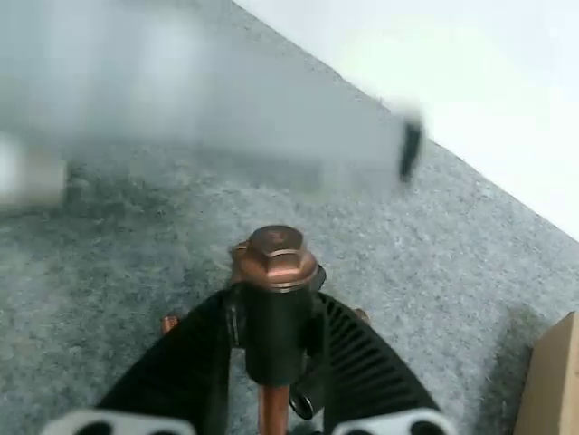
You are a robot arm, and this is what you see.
<question>Estimate the distance from the camera to point (504, 93). Report lengths in centimetres.</question>
<answer>40.4 cm</answer>
<question>Compute the depth of point (137, 247) in camera coordinates. Report lengths in centimetres.</question>
<answer>23.6 cm</answer>
<question>Going by depth from the camera, is point (488, 74) the nearer one relative to point (301, 361)?</question>
<answer>No</answer>
<question>i need the depth for point (141, 195)
Report lengths in centimetres.</question>
<answer>26.4 cm</answer>
<question>i need the depth for point (448, 347)
Report lengths in centimetres.</question>
<answer>25.8 cm</answer>
<question>How far from point (137, 247) is point (141, 195) in centimetres?</question>
<answer>4.4 cm</answer>
